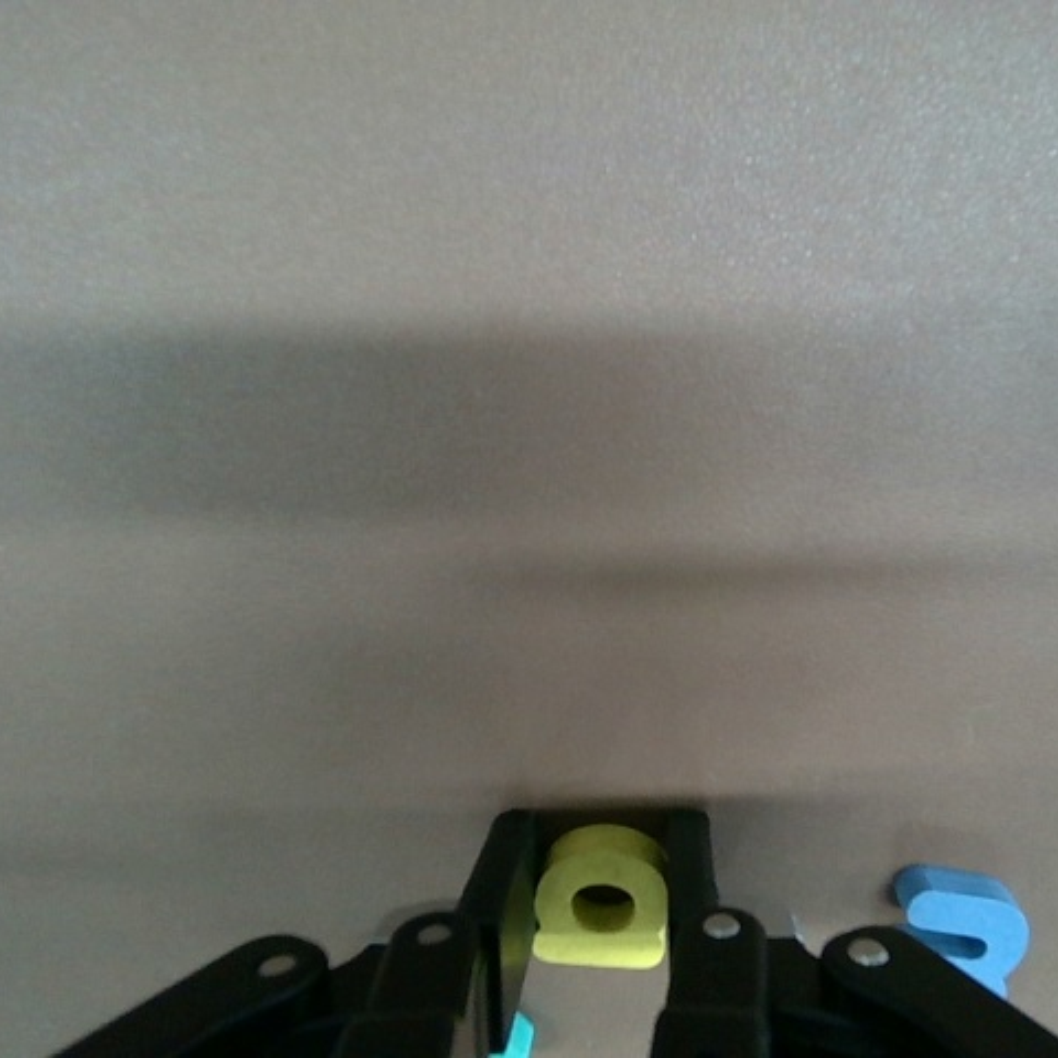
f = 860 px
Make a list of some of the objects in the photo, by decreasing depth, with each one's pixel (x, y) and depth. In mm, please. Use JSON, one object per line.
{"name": "small yellow foam piece", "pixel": [602, 891], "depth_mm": 156}
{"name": "teal foam piece", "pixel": [973, 920], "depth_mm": 155}

